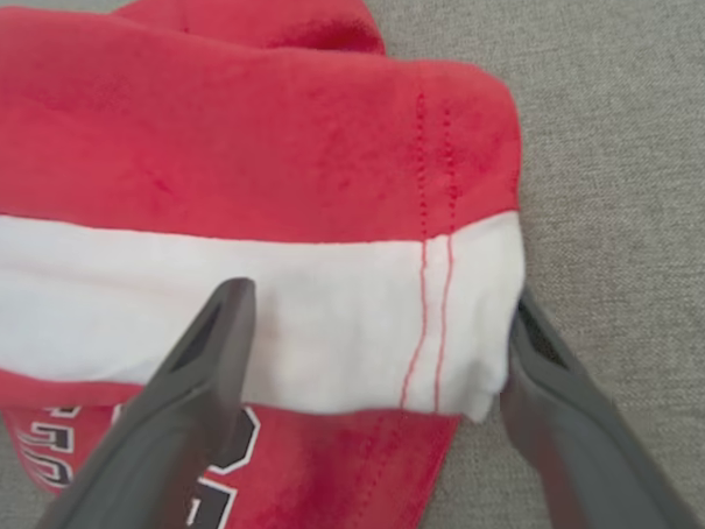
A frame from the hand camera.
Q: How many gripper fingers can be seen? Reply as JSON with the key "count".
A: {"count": 2}
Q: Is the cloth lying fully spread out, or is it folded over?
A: The cloth is folded over on itself.
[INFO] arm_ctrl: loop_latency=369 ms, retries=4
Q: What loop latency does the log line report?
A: The log line reports a loop latency of 369 ms.
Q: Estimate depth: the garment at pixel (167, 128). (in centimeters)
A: roughly 14.4 centimetres
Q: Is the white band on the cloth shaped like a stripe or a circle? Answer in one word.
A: Stripe
